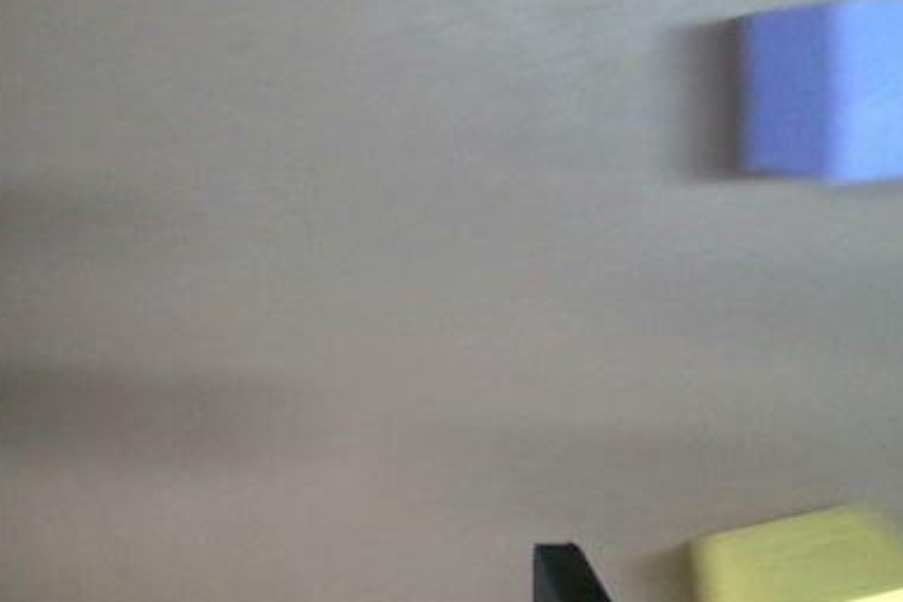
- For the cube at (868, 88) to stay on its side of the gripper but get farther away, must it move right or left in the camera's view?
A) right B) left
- A
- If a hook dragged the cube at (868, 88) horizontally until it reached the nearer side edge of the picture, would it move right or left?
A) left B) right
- B
